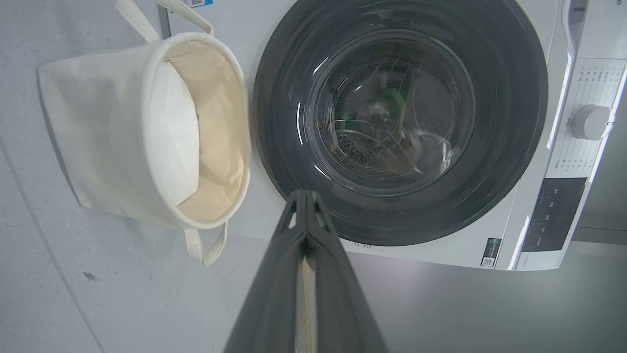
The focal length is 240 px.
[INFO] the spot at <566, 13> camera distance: 35.3 centimetres
